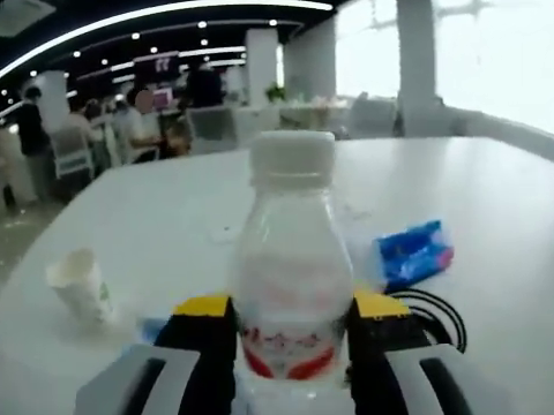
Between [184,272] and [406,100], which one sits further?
[406,100]

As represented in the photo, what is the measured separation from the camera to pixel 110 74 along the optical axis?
7.145 ft

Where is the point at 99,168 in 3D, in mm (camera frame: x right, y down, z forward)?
(-2130, -413, 2346)

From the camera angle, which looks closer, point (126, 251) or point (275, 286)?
point (275, 286)

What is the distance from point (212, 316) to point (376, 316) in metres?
0.062

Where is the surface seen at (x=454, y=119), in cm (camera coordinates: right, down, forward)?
(178.1, -85.9, 187.1)

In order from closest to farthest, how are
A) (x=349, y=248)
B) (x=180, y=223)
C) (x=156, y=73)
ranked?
(x=349, y=248) < (x=180, y=223) < (x=156, y=73)

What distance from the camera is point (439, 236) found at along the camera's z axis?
11.90 inches

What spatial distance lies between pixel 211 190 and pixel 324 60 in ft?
15.585

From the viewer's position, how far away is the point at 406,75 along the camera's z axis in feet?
7.736

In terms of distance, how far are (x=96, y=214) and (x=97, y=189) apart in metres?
0.219

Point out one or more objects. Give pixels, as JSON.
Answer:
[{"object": "clear water bottle", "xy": [291, 265]}, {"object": "paper cup", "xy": [79, 285]}]

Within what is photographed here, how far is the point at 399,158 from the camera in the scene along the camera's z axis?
2.444 ft

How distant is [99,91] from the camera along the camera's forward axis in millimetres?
2219

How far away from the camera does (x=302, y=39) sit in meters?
4.753

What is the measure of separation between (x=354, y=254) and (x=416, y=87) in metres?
2.874

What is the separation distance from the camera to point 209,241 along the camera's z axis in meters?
0.377

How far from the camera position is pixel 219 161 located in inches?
30.77
